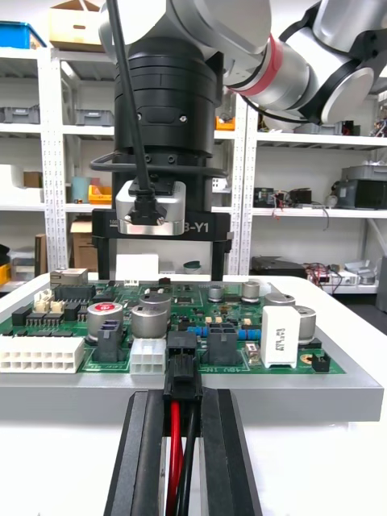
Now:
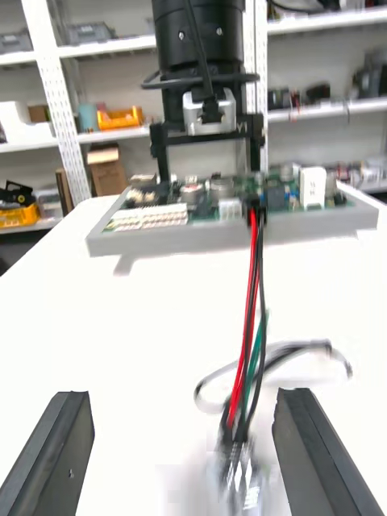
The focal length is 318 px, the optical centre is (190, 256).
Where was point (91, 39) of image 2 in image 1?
[96, 123]
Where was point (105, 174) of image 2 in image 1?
[86, 245]
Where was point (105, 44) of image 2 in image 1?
[108, 128]
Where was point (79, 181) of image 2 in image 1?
[58, 248]
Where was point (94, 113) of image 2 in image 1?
[87, 186]
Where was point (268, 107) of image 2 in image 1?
[254, 203]
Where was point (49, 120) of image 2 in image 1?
[41, 187]
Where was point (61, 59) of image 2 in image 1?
[65, 135]
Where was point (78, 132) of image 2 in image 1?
[67, 201]
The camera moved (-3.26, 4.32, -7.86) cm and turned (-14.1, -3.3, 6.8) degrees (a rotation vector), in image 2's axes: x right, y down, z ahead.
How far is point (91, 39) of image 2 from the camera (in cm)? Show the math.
Match in image 1: (96, 123)
Lens distortion: too large to triangulate
Estimated depth ≈ 209.2 cm
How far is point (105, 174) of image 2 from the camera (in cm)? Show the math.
Match in image 1: (86, 245)
Lens distortion: small
With the camera's turn undone = (86, 245) rotated by (14.1, 3.3, -6.8) degrees = (97, 177)
Disparity in x = 97 - 105 = -8 px, too small to triangulate
Estimated depth ≈ 249.6 cm
